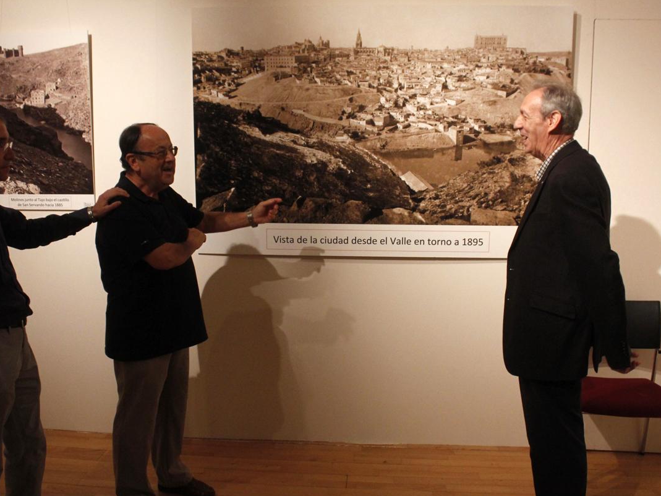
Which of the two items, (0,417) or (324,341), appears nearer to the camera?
(0,417)

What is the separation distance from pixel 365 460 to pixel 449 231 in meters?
1.33

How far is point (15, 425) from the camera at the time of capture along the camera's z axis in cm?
207

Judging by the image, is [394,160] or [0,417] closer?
[0,417]

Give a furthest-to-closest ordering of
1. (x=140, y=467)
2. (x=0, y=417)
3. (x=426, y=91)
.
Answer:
(x=426, y=91) → (x=140, y=467) → (x=0, y=417)

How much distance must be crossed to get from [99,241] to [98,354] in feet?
4.18

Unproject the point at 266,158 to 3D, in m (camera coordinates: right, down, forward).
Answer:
(-0.35, -0.49, 2.96)

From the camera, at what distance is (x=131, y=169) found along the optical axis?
2303 mm

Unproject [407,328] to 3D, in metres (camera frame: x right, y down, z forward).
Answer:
(0.43, 0.45, 3.09)

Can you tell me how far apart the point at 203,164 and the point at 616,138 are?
87.0 inches

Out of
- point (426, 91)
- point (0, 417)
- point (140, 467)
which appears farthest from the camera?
point (426, 91)

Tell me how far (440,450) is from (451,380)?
400mm

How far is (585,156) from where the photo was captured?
2021 mm

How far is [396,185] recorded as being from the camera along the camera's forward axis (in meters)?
2.94

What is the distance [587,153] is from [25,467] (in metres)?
2.46

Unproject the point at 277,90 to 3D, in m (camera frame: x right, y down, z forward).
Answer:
(-0.28, -0.85, 2.92)

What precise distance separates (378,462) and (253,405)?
0.78 m

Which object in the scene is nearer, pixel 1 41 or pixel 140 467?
pixel 140 467

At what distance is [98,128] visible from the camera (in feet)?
9.99

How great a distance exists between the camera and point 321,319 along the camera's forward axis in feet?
10.2

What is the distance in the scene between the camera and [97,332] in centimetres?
321

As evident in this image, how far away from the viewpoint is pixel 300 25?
2883 millimetres

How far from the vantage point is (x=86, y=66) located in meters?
2.99
